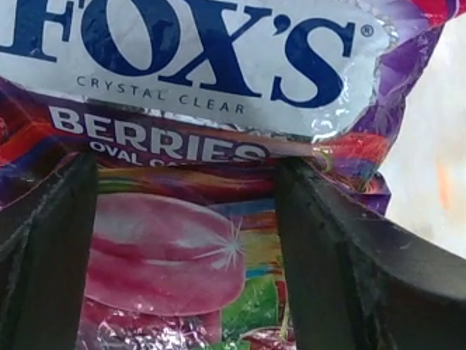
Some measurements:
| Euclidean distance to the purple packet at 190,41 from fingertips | 4.4 centimeters |
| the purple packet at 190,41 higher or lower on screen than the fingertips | higher |
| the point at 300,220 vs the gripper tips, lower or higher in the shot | lower |
